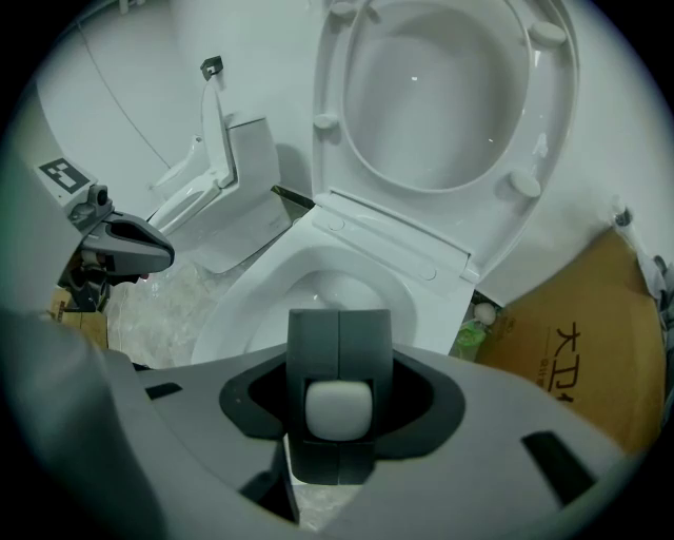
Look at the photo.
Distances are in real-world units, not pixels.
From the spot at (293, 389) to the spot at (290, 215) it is 1097 millimeters.
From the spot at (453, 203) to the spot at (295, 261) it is 290 millimeters.
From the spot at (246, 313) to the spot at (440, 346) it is 324 millimeters.
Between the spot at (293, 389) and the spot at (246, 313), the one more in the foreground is the spot at (293, 389).
